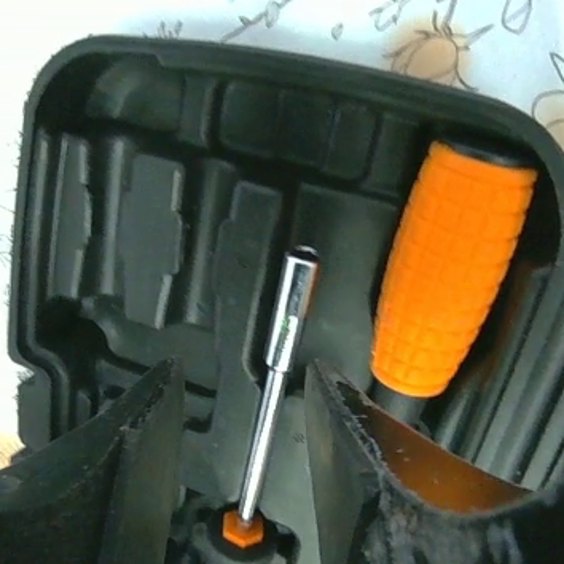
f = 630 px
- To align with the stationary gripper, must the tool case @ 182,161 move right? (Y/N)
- Y
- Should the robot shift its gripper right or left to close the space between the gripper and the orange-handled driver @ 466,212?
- Right
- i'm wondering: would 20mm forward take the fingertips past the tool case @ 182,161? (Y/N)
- N
